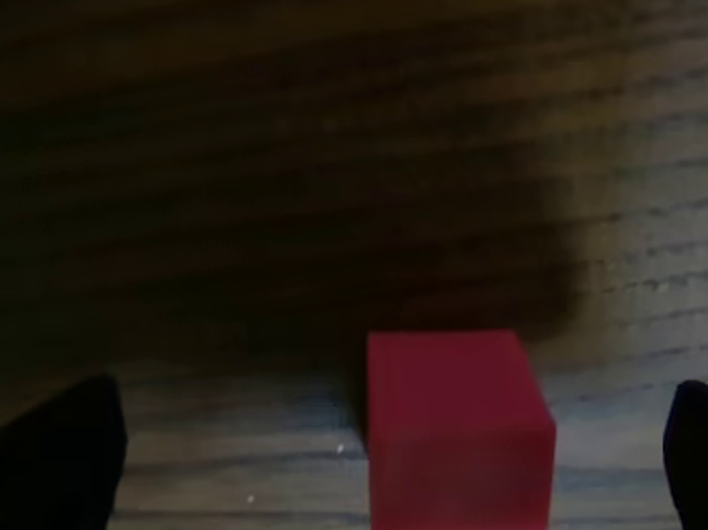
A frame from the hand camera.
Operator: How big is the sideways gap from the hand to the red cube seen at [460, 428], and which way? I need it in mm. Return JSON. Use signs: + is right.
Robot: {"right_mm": 10}
